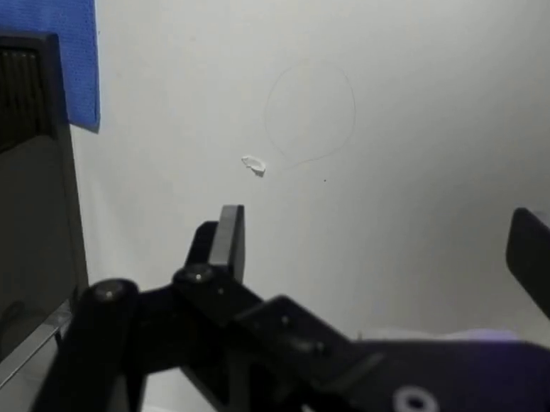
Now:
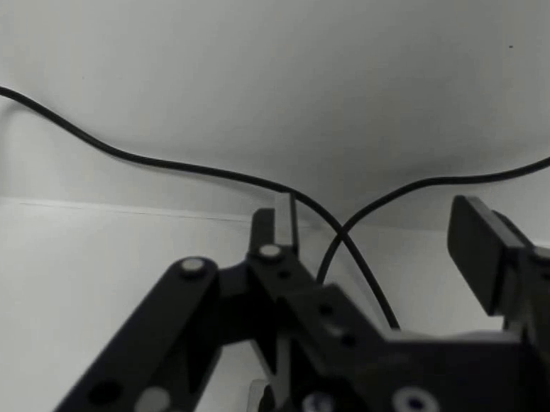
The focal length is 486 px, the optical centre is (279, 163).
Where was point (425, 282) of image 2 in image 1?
out of view
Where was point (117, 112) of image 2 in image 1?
hidden
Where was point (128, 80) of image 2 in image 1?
hidden
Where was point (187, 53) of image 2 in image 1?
hidden
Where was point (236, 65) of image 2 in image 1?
hidden
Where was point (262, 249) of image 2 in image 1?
on the gripper
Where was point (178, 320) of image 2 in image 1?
on the gripper
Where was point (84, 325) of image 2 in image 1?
out of view
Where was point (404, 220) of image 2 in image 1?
out of view
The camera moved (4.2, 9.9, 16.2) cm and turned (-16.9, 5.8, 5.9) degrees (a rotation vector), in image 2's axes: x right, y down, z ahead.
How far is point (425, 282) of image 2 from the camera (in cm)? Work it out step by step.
Same point in image 1: out of view, so can't triangulate
Estimated depth ≈ 42.6 cm
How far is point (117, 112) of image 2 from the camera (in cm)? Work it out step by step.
Same point in image 1: hidden, so can't triangulate
Estimated depth ≈ 41.8 cm
